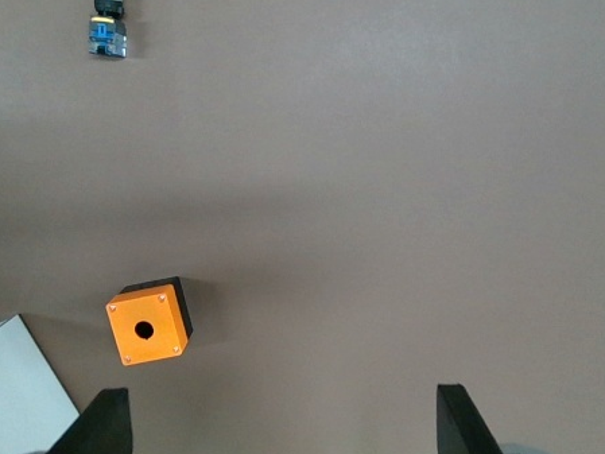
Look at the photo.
| the spot at [460, 62] vs the spot at [198, 388] farther | The spot at [198, 388]. |
| camera-to-spot at [344, 216] distance | 64 centimetres. |
| estimated depth of the spot at [487, 163] | 63 centimetres. |
| the spot at [336, 427] camera depth | 71 centimetres. |
| the spot at [372, 45] camera distance | 60 centimetres. |
| straight-line distance the spot at [460, 62] to the spot at [198, 388] | 53 centimetres. |
| the spot at [333, 307] depth | 67 centimetres. |
